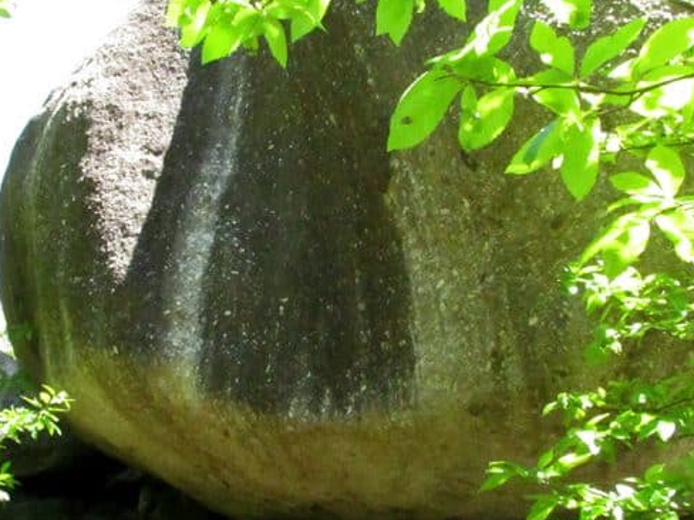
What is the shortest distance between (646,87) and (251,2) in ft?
2.42

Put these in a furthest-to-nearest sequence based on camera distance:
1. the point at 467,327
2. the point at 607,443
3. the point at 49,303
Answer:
the point at 49,303 > the point at 467,327 > the point at 607,443

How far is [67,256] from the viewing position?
5.29 m

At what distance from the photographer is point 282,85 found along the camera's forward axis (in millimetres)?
5133

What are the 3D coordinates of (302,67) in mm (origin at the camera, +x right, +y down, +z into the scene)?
(-284, -1222, 5029)

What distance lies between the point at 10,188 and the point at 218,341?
8.51 ft

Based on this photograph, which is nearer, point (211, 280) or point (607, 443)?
point (607, 443)

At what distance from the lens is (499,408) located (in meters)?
4.43

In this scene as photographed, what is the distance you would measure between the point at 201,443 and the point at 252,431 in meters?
0.47

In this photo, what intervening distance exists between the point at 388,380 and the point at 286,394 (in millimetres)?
612

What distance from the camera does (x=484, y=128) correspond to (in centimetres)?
131

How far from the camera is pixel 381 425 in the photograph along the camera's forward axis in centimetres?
455

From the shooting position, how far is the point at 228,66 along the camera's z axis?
18.0 ft

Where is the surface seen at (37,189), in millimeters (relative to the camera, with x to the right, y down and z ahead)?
(-2219, -503, 5648)

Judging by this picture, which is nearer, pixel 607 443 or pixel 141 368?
pixel 607 443

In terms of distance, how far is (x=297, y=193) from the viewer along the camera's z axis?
4.95m

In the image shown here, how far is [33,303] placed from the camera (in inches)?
234

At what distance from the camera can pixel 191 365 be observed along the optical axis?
4.83 m

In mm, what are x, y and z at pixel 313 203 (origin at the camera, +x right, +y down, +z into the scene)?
(-206, -344, 4898)

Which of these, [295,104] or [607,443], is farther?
[295,104]

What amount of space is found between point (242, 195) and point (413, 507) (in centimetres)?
222

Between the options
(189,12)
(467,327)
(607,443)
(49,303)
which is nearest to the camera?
(189,12)

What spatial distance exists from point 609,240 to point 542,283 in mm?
3052
